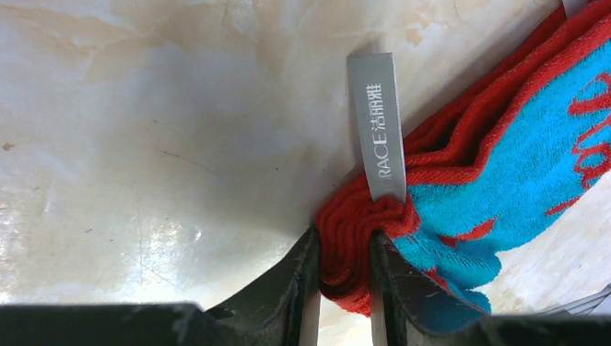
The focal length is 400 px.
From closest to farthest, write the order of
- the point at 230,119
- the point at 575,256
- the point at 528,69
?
the point at 230,119
the point at 528,69
the point at 575,256

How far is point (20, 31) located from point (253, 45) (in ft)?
0.143

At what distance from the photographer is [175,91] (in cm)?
9.4

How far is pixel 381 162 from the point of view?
128mm

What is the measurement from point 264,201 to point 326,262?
36 mm

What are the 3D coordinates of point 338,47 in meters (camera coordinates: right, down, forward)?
(0.009, -0.033, 0.106)

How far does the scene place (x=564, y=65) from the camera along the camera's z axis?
0.133m

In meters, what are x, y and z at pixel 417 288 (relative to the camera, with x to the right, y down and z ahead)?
(0.025, 0.026, 0.087)

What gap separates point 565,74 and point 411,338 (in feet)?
0.390

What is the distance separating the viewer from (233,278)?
5.69 inches

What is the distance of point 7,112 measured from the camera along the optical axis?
83 mm

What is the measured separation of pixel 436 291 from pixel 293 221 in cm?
6.6

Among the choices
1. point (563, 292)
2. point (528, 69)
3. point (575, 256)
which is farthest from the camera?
point (563, 292)

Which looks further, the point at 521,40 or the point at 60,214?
the point at 521,40

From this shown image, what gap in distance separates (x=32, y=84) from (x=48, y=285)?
5.8cm

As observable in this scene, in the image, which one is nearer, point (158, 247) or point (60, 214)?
point (60, 214)

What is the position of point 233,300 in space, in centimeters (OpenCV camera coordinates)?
(-1.5, 2.7, 8.4)

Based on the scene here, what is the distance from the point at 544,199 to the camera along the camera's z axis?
0.632 feet

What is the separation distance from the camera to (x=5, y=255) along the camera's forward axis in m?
0.100

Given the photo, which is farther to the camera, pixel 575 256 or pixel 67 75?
pixel 575 256

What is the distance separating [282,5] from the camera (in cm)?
9.3

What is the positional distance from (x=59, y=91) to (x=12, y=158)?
1.8 cm

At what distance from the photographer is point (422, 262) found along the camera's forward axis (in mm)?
165
